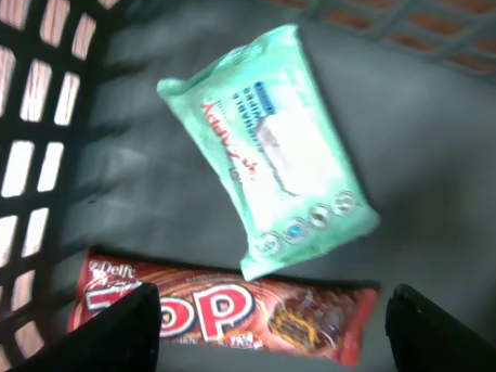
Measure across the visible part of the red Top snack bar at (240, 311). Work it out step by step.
True size ≈ 16.9 cm
Edge pixels: (77, 291), (361, 327)
Size in the image = sqrt((361 - 77)^2 + (327 - 291)^2) = 286 px
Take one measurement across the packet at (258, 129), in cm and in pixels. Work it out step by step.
True size ≈ 11.7 cm
Edge pixels: (225, 56), (316, 256)
Size in the image = sqrt((316 - 225)^2 + (256 - 56)^2) = 220 px
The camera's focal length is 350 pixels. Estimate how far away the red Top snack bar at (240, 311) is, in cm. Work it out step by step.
Depth = focal length * true size / size in the image = 350 * 16.9 / 286 = 20.7 cm
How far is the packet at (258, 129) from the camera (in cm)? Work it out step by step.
Depth = focal length * true size / size in the image = 350 * 11.7 / 220 = 18.6 cm
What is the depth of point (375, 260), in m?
0.23
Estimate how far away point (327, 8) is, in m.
0.18
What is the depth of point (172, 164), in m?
0.21
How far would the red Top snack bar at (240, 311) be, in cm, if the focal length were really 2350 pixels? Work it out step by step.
Depth = focal length * true size / size in the image = 2350 * 16.9 / 286 = 138.9 cm
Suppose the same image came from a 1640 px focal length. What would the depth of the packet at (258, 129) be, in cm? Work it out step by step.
Depth = focal length * true size / size in the image = 1640 * 11.7 / 220 = 87.2 cm
